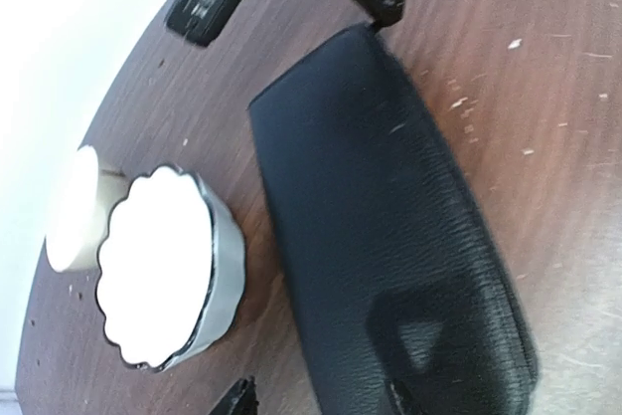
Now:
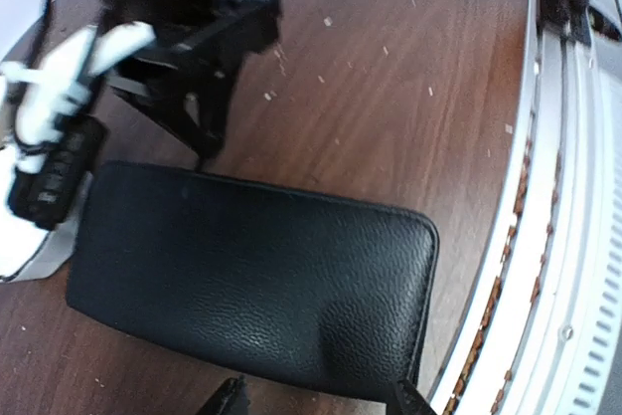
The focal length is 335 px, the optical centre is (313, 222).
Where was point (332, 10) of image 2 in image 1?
[517, 24]
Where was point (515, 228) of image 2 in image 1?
out of view
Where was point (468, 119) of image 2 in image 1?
out of view
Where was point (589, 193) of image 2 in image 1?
out of view
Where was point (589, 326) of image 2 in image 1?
out of view
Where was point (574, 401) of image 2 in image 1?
out of view
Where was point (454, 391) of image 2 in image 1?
out of view
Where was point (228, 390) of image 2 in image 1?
on the gripper
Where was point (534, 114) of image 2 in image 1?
out of view
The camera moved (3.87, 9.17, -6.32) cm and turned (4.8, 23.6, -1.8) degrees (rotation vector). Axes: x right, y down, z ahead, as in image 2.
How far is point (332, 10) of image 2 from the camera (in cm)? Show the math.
In image 1: (517, 24)
Lens distortion: too large to triangulate
Depth by eye ≈ 28.0 cm
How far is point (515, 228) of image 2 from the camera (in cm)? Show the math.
In image 1: out of view, so can't triangulate
Depth by eye ≈ 19.9 cm
